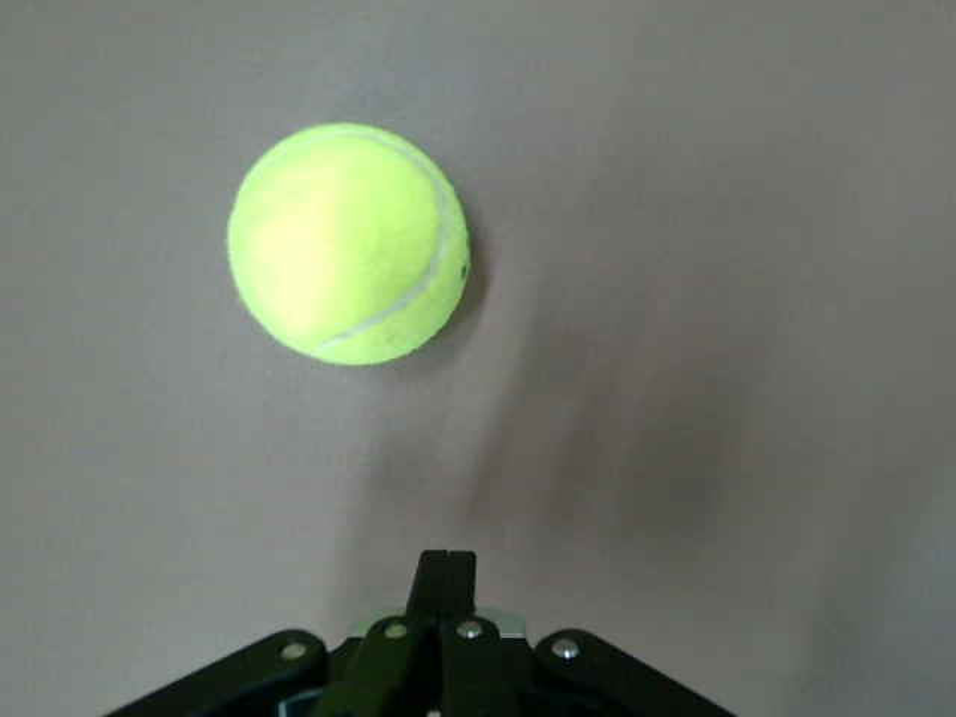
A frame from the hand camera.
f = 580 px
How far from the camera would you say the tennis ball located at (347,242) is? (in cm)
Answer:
The depth is 14.0 cm.
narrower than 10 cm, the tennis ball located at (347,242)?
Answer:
yep
